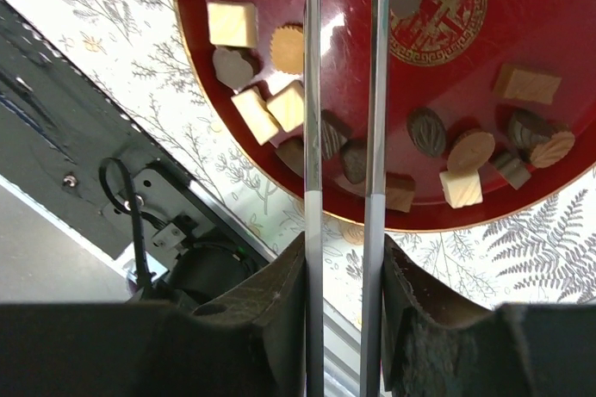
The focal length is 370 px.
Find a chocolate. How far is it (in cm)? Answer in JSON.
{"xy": [425, 127], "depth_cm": 25.1}
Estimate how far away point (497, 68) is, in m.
0.246
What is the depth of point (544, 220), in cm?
30.1
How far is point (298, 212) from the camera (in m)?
0.306
